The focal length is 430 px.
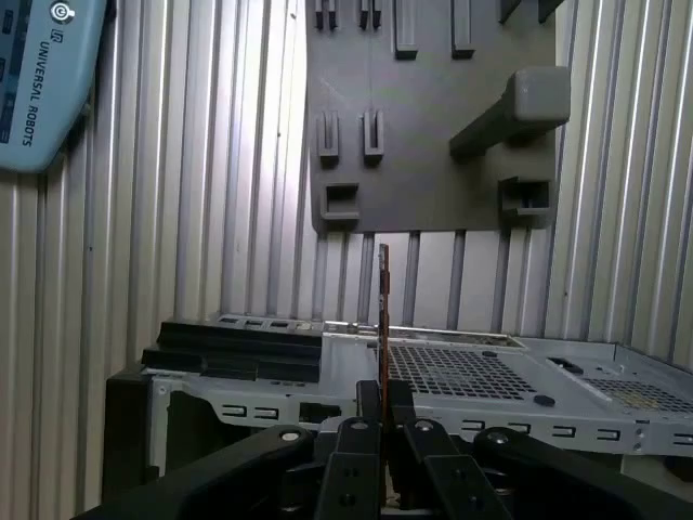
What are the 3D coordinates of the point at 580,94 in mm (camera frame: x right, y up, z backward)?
(199, 144, -360)

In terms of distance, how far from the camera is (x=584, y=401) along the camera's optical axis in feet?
0.737

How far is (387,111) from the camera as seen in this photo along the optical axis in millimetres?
351

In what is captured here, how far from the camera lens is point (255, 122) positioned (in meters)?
0.354

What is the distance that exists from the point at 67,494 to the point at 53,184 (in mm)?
270

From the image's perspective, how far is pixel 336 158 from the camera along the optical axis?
34.9 centimetres

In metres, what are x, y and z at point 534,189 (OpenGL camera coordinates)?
(0.147, 0.059, -0.334)

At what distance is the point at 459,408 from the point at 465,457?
4.23 inches

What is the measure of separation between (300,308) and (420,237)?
119 mm

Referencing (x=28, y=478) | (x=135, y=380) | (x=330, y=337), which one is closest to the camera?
(x=135, y=380)

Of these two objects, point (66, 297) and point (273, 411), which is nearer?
point (273, 411)

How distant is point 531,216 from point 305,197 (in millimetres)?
192

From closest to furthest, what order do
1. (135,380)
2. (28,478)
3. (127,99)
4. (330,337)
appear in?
(135,380) → (330,337) → (127,99) → (28,478)

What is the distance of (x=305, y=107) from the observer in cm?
35.4

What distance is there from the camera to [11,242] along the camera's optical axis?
356mm

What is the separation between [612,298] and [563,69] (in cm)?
23.5

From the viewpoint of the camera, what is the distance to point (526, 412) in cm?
20.5

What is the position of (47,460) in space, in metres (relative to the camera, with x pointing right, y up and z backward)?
(-0.263, -0.172, -0.370)

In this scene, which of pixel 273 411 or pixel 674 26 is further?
pixel 674 26

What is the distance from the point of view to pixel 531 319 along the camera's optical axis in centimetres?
37.2

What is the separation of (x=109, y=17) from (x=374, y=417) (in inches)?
15.06

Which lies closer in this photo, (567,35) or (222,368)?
(222,368)

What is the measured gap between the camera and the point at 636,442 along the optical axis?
205 millimetres
